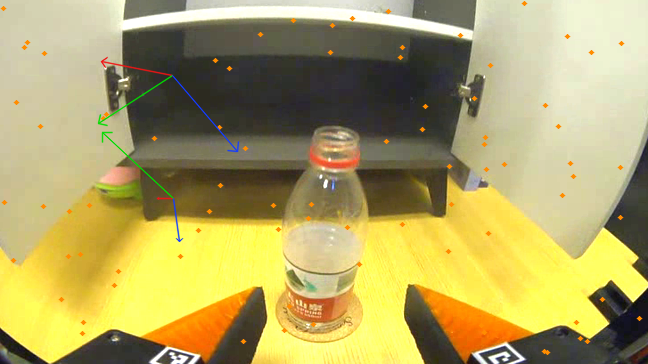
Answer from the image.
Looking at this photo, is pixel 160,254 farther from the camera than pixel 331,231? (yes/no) yes
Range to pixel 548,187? 20.5cm
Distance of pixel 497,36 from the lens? 24.3cm
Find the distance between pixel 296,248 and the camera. 18.8cm
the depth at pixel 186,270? 31.7cm
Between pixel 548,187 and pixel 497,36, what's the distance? 20.3cm
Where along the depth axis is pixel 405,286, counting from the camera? 31.9cm
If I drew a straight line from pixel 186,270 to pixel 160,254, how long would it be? 5.2cm
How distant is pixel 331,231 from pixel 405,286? 20.4cm
